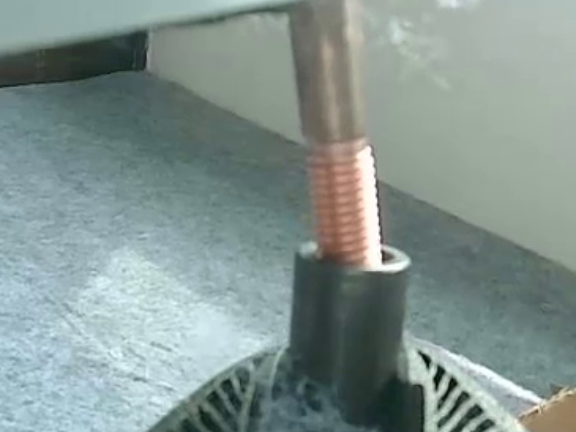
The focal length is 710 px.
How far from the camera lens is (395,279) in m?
0.104

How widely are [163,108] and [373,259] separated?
0.630 metres

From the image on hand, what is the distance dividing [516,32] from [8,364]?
37.4cm

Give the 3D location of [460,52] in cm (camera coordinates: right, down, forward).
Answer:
(12.8, -12.2, 52.2)

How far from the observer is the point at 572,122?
470 mm

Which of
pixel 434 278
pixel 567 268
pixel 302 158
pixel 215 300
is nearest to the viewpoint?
pixel 215 300

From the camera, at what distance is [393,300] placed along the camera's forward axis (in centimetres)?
10.5

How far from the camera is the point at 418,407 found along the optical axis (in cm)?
10.8

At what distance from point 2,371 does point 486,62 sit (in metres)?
0.368

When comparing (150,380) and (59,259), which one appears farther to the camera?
(59,259)

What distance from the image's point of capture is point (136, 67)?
806 millimetres

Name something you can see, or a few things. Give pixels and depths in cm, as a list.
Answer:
- sleeve (351, 311): 10.3 cm

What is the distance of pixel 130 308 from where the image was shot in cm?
40.0

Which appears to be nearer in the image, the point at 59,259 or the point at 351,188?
the point at 351,188

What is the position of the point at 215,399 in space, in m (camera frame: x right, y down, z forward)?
(-0.011, 0.028, 0.109)

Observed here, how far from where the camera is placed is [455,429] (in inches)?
3.90

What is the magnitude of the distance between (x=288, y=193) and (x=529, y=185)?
18.5cm

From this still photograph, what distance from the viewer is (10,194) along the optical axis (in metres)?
0.508
